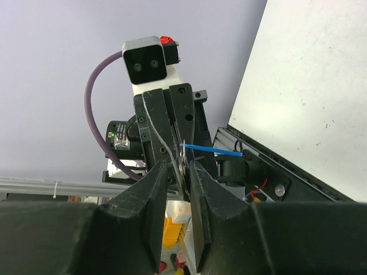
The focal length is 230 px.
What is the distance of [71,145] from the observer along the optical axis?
2.426 ft

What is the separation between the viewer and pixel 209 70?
31.34 inches

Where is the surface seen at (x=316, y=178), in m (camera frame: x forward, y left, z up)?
(0.478, -0.286, -0.089)

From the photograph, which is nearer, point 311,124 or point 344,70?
point 344,70

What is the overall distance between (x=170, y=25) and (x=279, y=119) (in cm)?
43.9

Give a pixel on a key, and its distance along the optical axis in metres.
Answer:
(182, 162), 0.166 metres

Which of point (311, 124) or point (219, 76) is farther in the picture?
point (219, 76)

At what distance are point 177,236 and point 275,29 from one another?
37.00 inches

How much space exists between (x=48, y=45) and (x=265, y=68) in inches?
24.89

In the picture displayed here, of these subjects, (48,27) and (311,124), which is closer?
(311,124)

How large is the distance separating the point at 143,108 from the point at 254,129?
52.4 cm

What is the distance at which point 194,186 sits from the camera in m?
0.102

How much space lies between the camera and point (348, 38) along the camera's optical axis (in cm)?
45.8

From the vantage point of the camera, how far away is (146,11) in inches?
26.46

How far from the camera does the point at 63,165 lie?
75.5 cm

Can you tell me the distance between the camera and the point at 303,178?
0.506 metres

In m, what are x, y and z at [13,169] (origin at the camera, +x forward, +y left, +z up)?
(0.713, 0.539, -0.106)

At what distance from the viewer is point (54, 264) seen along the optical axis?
0.028 metres
